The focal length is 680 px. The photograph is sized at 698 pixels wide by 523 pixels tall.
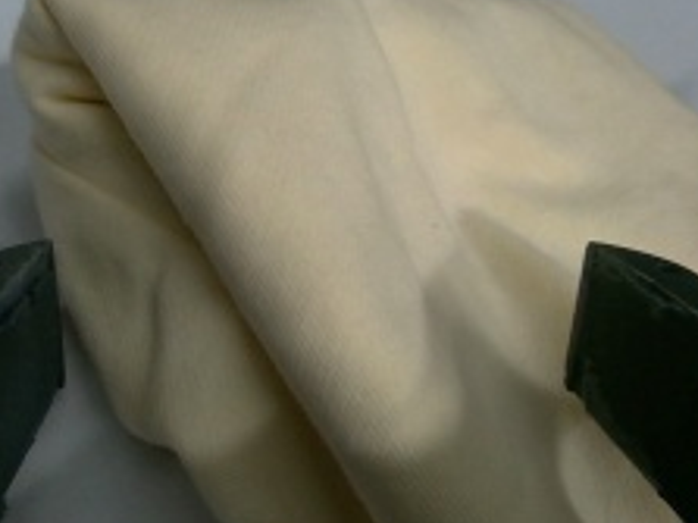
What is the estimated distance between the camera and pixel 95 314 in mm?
93

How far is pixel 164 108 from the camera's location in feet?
0.272

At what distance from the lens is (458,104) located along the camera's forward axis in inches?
5.76

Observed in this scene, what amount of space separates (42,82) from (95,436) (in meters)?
0.054

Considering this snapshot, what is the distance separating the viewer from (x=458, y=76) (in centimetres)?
14.9

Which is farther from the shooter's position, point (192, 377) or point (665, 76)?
point (665, 76)

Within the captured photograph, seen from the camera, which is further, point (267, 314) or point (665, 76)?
point (665, 76)

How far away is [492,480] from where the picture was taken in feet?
0.263

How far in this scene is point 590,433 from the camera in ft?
0.306

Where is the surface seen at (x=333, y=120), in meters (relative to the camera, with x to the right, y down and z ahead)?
(-0.003, -0.021, 0.101)

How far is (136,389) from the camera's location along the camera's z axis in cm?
9.3

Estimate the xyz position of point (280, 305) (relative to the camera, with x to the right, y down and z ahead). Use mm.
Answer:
(-8, 5, 81)

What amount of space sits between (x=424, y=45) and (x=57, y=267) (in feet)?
0.300

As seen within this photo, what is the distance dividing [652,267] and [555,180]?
2.50 inches

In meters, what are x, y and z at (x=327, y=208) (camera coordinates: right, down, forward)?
(-0.003, -0.007, 0.090)

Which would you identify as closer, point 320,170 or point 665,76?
point 320,170

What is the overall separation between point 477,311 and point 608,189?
0.238ft

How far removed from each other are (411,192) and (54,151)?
0.179ft

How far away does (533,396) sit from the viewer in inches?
3.63

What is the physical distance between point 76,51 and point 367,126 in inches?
1.84

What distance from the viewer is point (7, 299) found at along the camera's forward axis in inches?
2.82
